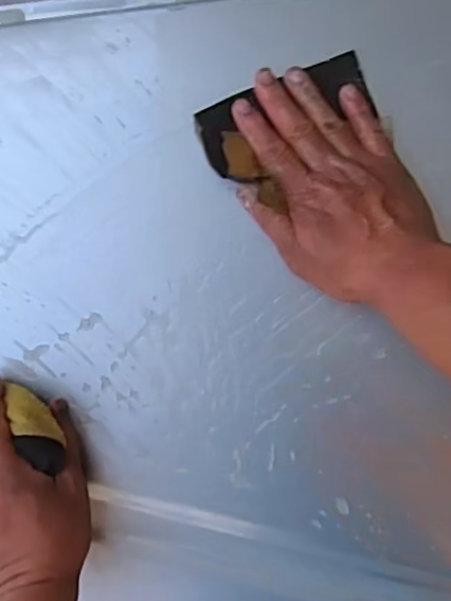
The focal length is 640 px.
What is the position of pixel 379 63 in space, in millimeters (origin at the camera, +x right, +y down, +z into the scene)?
(123, -193, 519)

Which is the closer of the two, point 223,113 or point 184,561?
point 223,113

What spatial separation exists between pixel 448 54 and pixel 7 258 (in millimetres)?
394

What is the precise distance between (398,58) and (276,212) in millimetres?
164

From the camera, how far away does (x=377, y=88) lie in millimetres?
517

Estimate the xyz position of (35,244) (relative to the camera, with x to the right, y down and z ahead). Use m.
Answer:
(-0.159, -0.047, 0.516)

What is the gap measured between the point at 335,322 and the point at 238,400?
9.9cm

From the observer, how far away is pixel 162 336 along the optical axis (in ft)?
1.731

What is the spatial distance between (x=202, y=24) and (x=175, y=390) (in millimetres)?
302

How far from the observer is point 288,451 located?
1.758 feet

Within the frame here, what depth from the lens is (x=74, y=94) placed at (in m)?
0.511

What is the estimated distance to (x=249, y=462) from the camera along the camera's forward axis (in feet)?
1.757

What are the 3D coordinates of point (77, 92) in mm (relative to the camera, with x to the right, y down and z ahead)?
(-123, -174, 511)

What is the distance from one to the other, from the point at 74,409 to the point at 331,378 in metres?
0.210

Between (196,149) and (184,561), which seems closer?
(196,149)

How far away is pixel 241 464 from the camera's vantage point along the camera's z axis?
536 millimetres

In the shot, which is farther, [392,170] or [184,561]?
[184,561]

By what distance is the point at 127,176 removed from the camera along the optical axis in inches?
20.16

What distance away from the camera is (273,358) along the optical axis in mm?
530

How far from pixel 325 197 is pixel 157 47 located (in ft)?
0.619

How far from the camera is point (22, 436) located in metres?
0.477
